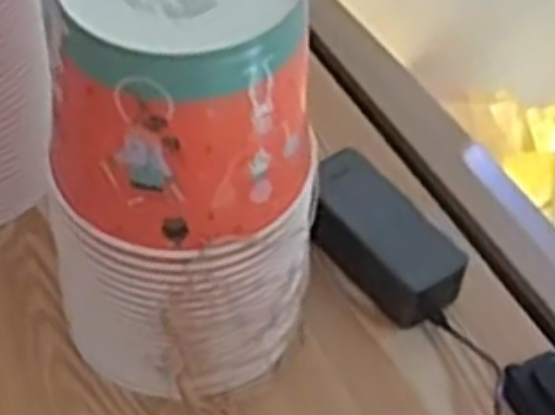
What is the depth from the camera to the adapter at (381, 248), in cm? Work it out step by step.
Opposite edges: (319, 164), (457, 298)
Physical span across the view: about 13.6 cm
Span in pixels = sqrt((457 - 319)^2 + (298 - 164)^2) = 192 px
Focal length: about 1140 px
Depth = focal length * physical span / span in pixels = 1140 * 13.6 / 192 = 80.8 cm
